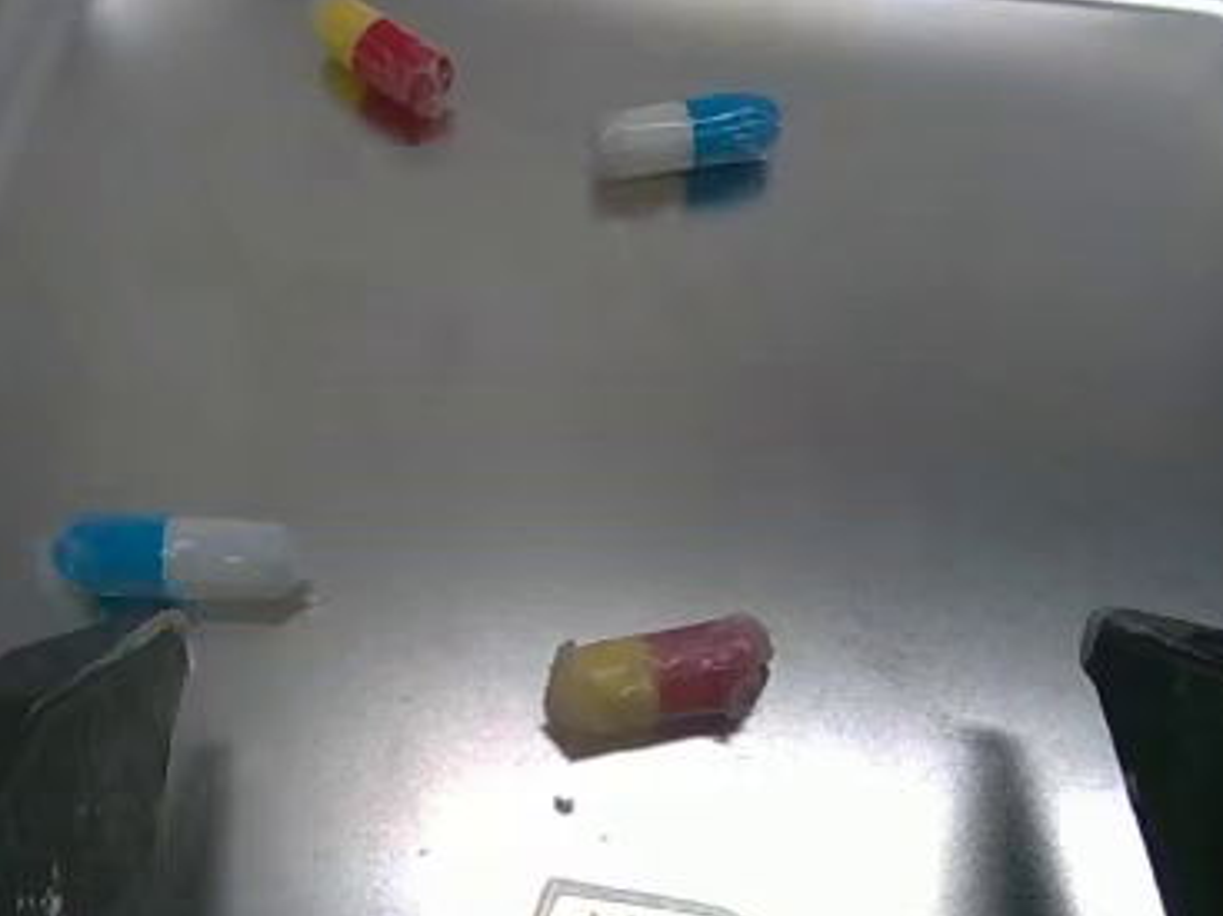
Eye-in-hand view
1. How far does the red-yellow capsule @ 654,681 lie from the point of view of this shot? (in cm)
about 11.5 cm
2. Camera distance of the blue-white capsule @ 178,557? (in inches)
about 4.7 in
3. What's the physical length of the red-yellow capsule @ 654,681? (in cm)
about 2.0 cm
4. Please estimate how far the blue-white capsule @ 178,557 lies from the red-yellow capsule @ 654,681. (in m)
about 0.045 m
